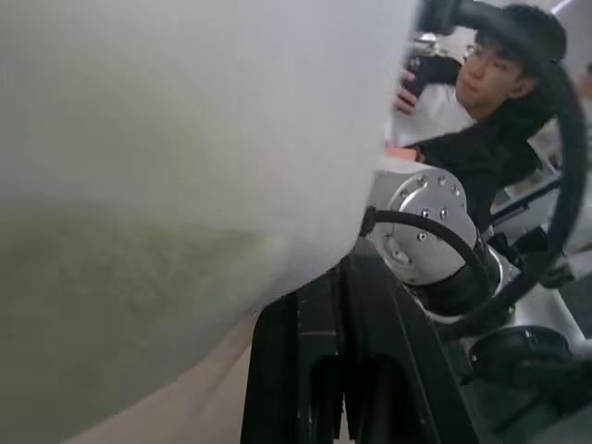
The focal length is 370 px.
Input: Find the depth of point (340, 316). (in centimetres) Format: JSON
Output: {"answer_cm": 6.5}
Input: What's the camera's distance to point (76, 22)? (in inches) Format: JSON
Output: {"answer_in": 2.1}
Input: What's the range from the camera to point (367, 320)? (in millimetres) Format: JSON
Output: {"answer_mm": 63}
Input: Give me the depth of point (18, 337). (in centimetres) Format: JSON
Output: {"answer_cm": 6.9}
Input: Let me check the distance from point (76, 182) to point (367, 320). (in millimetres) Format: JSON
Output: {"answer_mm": 55}
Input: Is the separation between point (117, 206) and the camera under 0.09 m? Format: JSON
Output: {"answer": true}
